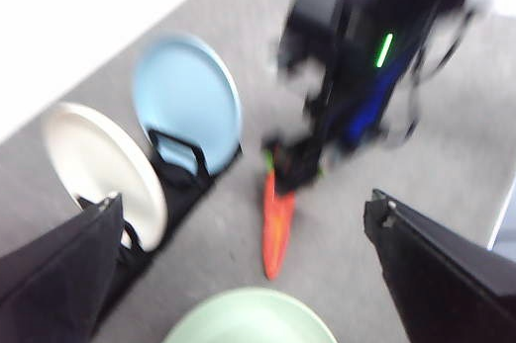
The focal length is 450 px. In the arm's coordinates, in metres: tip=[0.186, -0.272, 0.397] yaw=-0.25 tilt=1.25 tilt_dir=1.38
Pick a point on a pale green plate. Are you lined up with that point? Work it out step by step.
Pale green plate: at (249, 319)
Spot straight below the gripper: below the picture
Error right in the picture: about -0.069 m
Error up in the picture: about 0.155 m
Picture right, in the arm's axes = (cos(yaw), sin(yaw)) = (cos(-0.25), sin(-0.25)) = (0.969, -0.247)
Picture up, in the arm's axes = (-sin(yaw), cos(yaw)) = (0.247, 0.969)
Move = error right * picture right + error up * picture up = -0.069 * (0.969, -0.247) + 0.155 * (0.247, 0.969) = (-0.029, 0.167) m
Target = tip + move = (0.186, -0.272) + (-0.029, 0.167) = (0.157, -0.105) m
Length of the move = sqrt((-0.029)^2 + 0.167^2) = 0.169 m
Lined up (within 0.02 m)? 0.169 >= 0.02, so no
